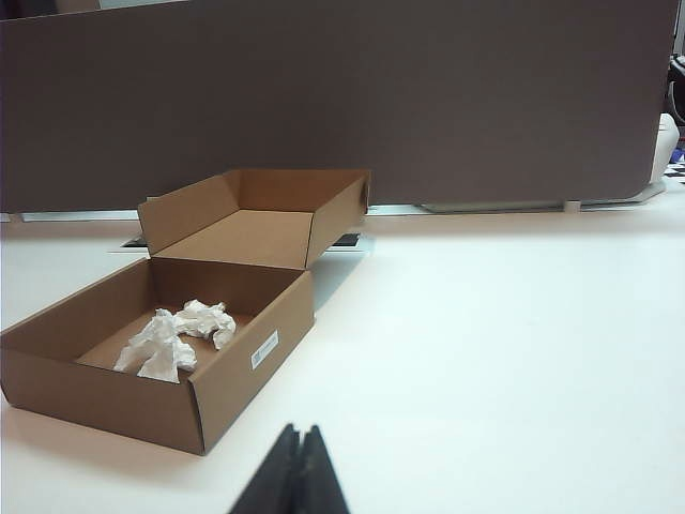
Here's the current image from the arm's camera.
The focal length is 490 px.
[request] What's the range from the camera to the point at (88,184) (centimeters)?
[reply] The depth is 87.2 cm.
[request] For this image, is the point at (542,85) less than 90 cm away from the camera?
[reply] Yes
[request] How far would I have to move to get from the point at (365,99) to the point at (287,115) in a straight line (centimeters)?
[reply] The distance is about 12.3 cm.
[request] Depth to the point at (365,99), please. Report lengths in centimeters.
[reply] 71.5 cm.
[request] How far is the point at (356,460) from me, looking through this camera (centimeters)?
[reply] About 32.7 cm.
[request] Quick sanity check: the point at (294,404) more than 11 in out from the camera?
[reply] Yes
